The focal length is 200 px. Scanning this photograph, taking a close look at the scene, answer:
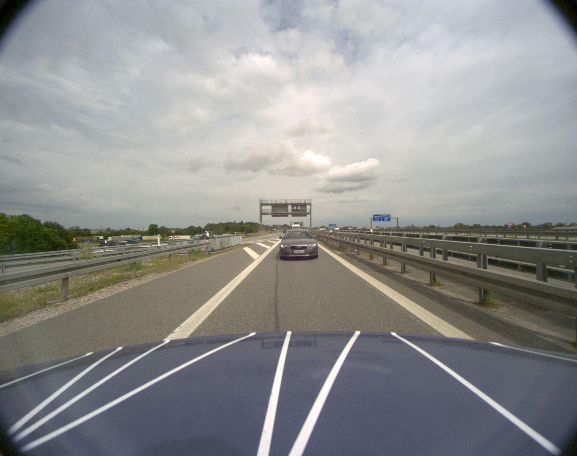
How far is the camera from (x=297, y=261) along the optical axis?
9.76 meters

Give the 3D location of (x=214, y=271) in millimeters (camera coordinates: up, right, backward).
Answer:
(-1635, -2979, -8026)

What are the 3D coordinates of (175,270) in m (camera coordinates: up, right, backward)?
(-1.66, -4.71, -8.36)

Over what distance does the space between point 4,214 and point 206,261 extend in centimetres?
10750

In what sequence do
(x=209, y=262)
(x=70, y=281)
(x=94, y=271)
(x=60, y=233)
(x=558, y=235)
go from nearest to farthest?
(x=70, y=281)
(x=94, y=271)
(x=209, y=262)
(x=558, y=235)
(x=60, y=233)

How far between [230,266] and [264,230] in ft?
175

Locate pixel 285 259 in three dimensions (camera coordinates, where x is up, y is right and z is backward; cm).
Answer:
(-134, -17, -934)

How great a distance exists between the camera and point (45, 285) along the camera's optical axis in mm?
4148

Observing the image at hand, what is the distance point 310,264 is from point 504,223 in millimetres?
62957

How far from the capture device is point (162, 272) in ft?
26.3

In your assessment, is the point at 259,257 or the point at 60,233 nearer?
the point at 259,257

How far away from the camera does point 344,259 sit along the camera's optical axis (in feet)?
34.1

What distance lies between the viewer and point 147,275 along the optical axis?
768 centimetres

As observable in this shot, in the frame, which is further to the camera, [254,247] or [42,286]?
[254,247]

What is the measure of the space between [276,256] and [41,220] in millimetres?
101433

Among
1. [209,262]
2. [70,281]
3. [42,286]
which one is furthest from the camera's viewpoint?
[209,262]

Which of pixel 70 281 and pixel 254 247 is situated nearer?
pixel 70 281

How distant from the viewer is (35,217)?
6968 cm

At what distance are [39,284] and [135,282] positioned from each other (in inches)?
106

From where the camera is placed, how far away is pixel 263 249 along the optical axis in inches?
609

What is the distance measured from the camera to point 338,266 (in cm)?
867

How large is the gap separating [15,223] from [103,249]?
8528cm

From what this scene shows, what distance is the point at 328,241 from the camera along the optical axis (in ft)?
65.4
